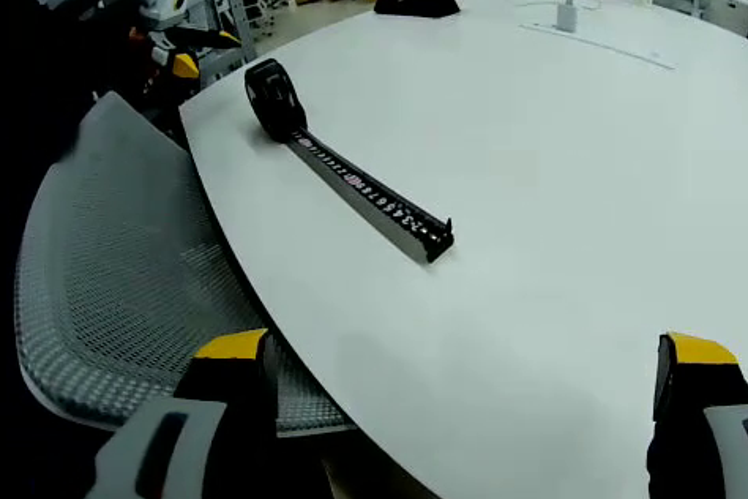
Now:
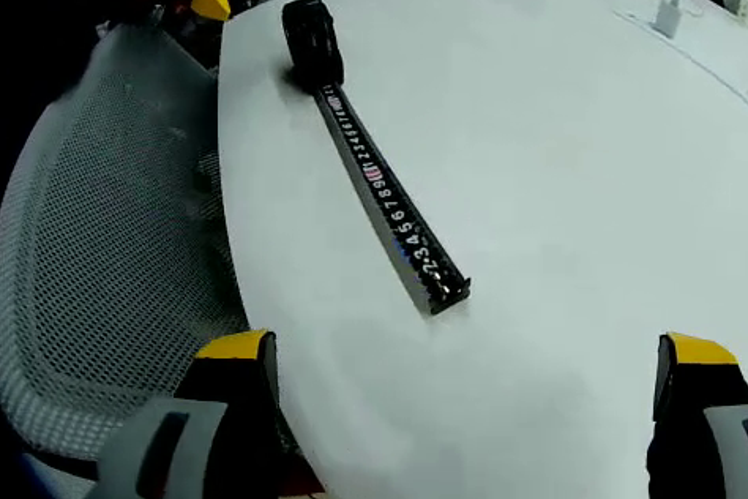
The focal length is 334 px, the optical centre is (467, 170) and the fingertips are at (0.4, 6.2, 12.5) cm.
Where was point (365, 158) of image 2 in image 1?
[344, 172]
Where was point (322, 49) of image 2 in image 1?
[286, 102]
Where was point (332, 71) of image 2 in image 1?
[296, 120]
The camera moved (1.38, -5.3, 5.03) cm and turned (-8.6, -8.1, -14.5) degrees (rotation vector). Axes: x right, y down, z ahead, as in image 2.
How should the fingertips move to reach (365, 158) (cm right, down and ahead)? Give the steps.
Match in image 1: (344, 172)
Lens distortion: small
With the camera's turn undone = (344, 172) rotated by (8.6, 8.1, 14.5) degrees = (403, 98)
Disparity in y = 98 − 158 = -60 px
Pixels from centre = 98 − 170 = -72 px
Depth = (focal length × move down − pixels from centre × move ahead) / disparity = (334 × (-5.3) − (-72) × 5.03) / (-60) = (-1770.2 − (-362.16)) / (-60) = -1408.04 / (-60) = 23.5 cm
Right of the camera ≈ -7.4 cm
Down from the camera ≈ -0.8 cm
Offset = (right, down, depth) − fingertips = (-7.4, -0.8, 23.5) − (0.4, 6.2, 12.5) = (-7.8, -7.0, 11.0) cm
If I closed now, would that point be between the fingertips? no
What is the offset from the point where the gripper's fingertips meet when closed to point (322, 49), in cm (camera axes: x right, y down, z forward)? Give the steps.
Match in image 1: (286, 102)
Lens distortion: too large to triangulate
Estimated depth ≈ 27.6 cm
Right of the camera ≈ -13.5 cm
Down from the camera ≈ -11.2 cm
Offset = (right, down, depth) − fingertips = (-13.5, -11.2, 27.6) − (0.4, 6.2, 12.5) = (-13.9, -17.4, 15.1) cm
If I closed now, would that point be between the fingertips? no
